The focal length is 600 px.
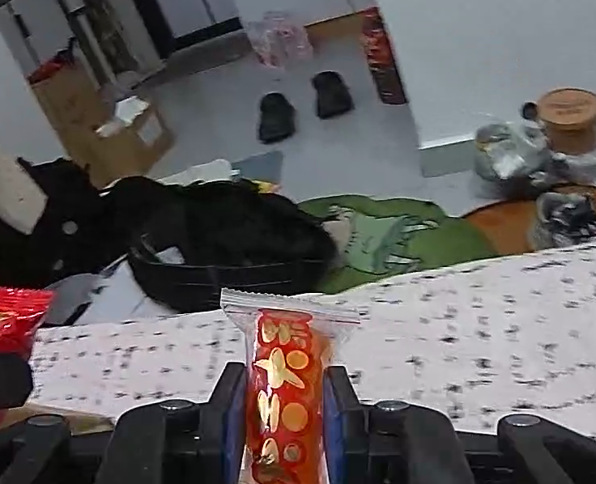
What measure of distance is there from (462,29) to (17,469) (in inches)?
50.87

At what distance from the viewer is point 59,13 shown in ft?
8.977

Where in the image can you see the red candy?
[4, 331]

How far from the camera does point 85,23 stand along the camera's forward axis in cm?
289.1

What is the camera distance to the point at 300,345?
14.4 cm

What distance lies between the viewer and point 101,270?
1.424 metres

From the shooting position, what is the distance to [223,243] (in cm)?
115.2

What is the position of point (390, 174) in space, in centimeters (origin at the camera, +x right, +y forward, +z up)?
(23.1, 149.2, 16.8)

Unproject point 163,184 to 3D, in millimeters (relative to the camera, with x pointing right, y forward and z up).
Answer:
(-405, 1783, 171)

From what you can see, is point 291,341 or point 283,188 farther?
point 283,188

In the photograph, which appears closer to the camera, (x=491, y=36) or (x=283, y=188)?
(x=491, y=36)

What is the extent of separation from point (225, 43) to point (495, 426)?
3008 mm

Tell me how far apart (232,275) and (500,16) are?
0.769m

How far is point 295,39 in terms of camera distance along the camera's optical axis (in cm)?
233.6

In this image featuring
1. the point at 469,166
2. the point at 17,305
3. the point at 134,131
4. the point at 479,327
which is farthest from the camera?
the point at 134,131

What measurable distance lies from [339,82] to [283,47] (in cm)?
57.5

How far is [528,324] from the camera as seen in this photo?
1.162ft

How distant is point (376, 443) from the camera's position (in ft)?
0.309

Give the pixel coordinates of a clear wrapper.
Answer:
(287, 404)
